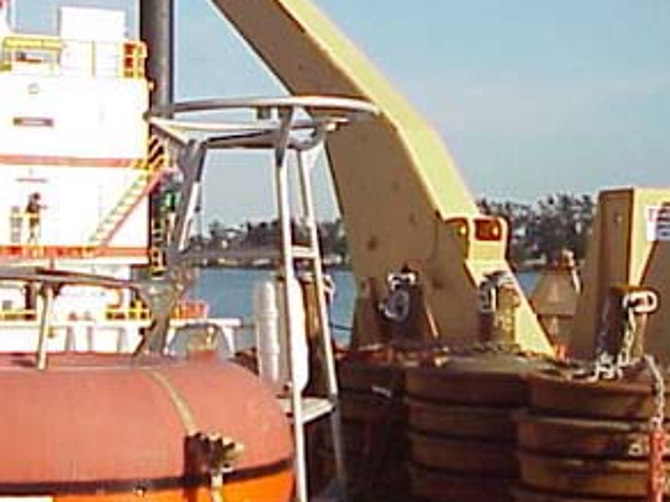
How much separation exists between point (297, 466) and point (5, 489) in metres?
2.33

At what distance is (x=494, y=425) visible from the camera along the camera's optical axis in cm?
1027

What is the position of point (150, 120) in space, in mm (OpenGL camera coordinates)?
(-1191, 844, -10463)

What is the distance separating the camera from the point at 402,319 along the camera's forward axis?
12543 millimetres

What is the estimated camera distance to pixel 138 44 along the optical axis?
22022 mm

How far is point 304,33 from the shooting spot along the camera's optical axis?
12978 mm

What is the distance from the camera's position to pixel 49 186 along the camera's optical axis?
20.7 metres

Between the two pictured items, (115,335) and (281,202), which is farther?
(115,335)

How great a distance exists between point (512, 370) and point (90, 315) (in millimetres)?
8787

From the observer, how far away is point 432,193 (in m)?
12.4

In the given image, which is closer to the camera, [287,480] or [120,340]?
[287,480]

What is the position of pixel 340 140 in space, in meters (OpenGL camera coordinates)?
(0.05, 0.90, -13.28)

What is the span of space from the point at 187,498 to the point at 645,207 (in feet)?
16.3

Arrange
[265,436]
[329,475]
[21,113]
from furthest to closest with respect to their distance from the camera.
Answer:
[21,113], [329,475], [265,436]

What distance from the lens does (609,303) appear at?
11.0 meters

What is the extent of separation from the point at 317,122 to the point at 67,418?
299cm

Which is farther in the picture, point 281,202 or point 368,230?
point 368,230

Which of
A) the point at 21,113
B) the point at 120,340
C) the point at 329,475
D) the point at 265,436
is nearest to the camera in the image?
the point at 265,436

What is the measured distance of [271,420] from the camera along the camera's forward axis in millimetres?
8998

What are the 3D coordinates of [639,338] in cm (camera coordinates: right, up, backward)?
(200, -57, -1102)

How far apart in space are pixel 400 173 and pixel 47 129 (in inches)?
363

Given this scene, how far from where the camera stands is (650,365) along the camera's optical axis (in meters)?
9.46

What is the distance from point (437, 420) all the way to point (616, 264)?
7.39ft
